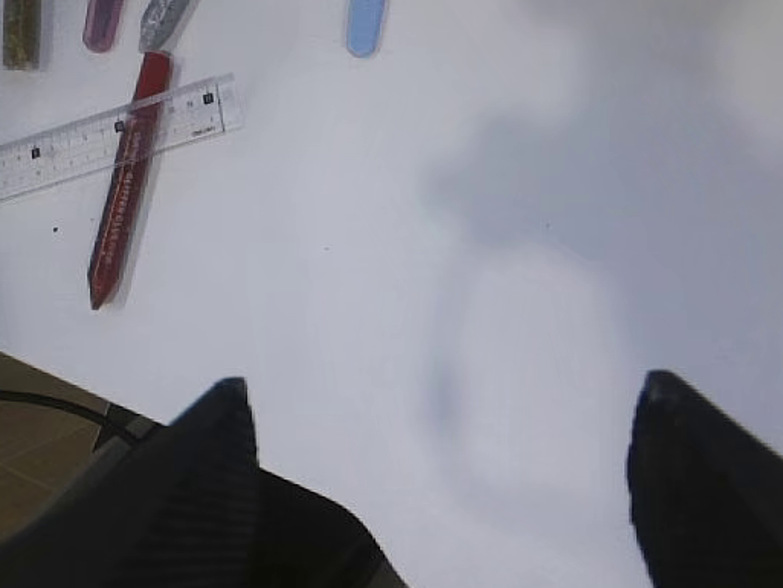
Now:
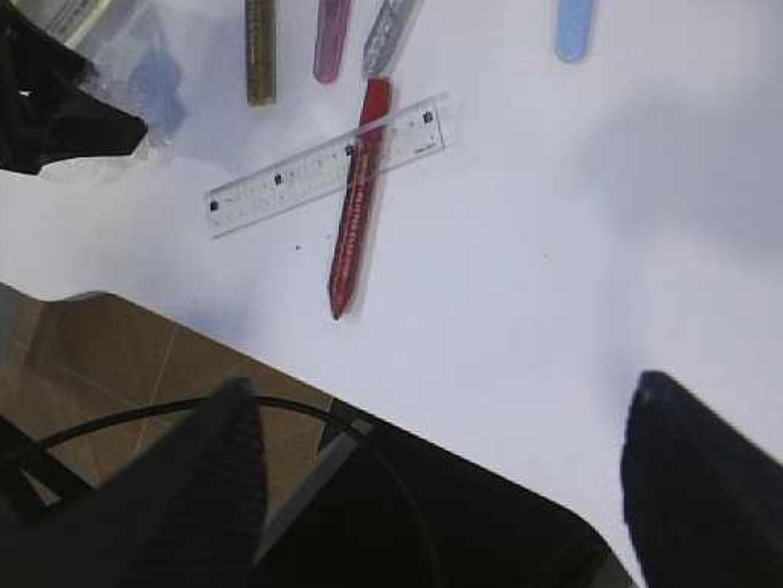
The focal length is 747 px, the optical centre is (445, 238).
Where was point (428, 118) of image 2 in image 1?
[208, 99]
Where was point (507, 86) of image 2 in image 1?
[295, 74]
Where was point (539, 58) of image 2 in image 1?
[329, 49]
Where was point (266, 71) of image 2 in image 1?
[27, 32]
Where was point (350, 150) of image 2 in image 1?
[120, 126]
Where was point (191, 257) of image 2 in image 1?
out of view
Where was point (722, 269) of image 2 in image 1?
[491, 268]
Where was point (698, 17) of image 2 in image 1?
[480, 26]
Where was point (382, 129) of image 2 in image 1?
[158, 106]
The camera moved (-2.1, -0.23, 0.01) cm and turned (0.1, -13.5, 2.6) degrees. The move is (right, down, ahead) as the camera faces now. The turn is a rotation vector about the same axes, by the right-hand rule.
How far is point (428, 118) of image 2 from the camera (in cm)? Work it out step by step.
Match in image 1: (208, 99)
Lens distortion: small
Corrected for the turn = (208, 99) rotated by (-0.1, 13.5, -2.6) degrees = (386, 113)
Disparity in x = 386 - 428 = -42 px
Pixels from centre = 386 - 445 = -59 px
Depth = (focal length * move right - pixels from centre * move ahead) / disparity = (747 * (-2.1) - (-59) * 0.01) / (-42) = (-1568.7 - (-0.59)) / (-42) = -1568.11 / (-42) = 37.3 cm
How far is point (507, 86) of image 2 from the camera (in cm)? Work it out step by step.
Match in image 1: (295, 74)
Lens distortion: small
Corrected for the turn = (295, 74) rotated by (-0.1, 13.5, -2.6) degrees = (466, 82)
Disparity in x = 466 - 507 = -41 px
Pixels from centre = 466 - 445 = 21 px
Depth = (focal length * move right - pixels from centre * move ahead) / disparity = (747 * (-2.1) - 21 * 0.01) / (-41) = (-1568.7 - 0.21) / (-41) = -1568.91 / (-41) = 38.3 cm
